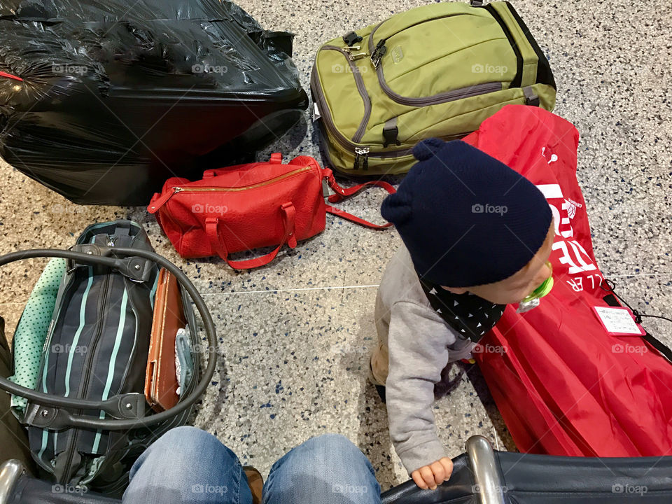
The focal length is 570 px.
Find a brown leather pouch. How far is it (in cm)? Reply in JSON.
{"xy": [164, 344], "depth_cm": 92.4}
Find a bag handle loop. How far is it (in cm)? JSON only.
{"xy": [262, 259], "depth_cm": 112.5}
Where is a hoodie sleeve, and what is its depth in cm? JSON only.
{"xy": [415, 381], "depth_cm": 71.7}
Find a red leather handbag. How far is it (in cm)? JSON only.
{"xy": [252, 207], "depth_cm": 104.3}
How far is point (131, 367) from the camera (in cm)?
87.9
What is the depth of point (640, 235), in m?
1.159
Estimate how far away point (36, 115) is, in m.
0.909
